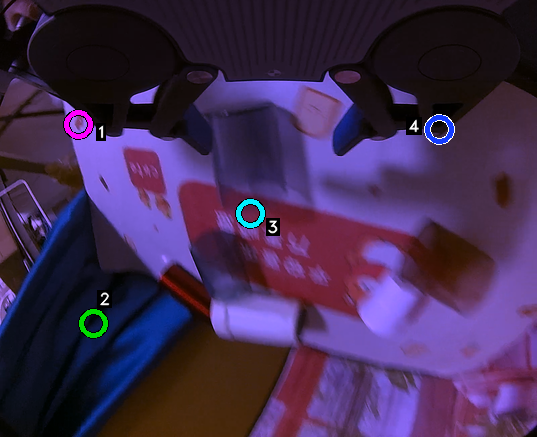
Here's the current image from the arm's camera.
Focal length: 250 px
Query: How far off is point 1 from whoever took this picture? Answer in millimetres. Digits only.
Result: 382
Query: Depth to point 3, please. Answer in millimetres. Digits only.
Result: 300
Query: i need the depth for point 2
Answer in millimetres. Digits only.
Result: 396
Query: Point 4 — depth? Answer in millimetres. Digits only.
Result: 81
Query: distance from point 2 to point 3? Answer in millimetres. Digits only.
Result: 442
